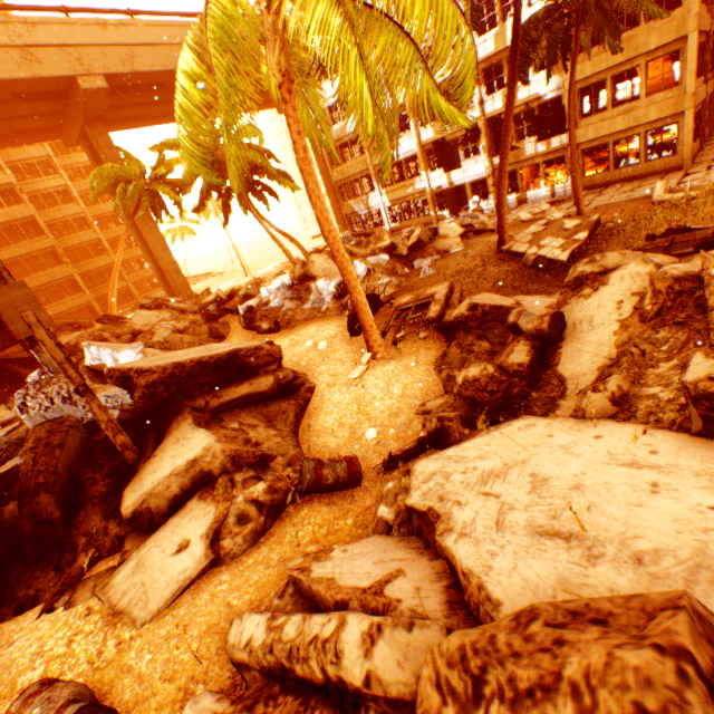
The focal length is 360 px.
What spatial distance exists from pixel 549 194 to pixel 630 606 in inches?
1043

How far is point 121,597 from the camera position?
4.40 metres

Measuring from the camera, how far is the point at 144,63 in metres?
25.3

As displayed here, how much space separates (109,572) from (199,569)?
5.66 ft

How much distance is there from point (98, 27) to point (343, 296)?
2617 cm

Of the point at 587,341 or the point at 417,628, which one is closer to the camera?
the point at 417,628

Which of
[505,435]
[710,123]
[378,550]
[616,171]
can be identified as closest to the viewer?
[378,550]

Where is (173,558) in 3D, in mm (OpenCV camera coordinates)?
(-2426, 2662, 4719)

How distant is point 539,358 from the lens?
660cm

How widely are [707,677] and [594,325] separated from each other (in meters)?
5.79

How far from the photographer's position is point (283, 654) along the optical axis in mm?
2848

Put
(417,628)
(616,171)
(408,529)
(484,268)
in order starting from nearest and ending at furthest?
1. (417,628)
2. (408,529)
3. (484,268)
4. (616,171)

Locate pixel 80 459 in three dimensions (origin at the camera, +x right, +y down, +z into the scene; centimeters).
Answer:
(-509, 188, 658)

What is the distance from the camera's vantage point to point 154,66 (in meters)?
25.8

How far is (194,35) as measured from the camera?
484cm

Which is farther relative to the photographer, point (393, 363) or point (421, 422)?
point (393, 363)

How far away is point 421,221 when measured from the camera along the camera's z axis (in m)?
29.9

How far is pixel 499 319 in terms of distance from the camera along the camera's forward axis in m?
7.80

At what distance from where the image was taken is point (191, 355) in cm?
773

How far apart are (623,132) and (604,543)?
24.4 m

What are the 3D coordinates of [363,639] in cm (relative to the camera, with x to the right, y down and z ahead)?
(4, 196, 248)

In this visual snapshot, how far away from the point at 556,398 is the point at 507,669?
4.89 metres

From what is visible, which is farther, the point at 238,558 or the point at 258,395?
the point at 258,395
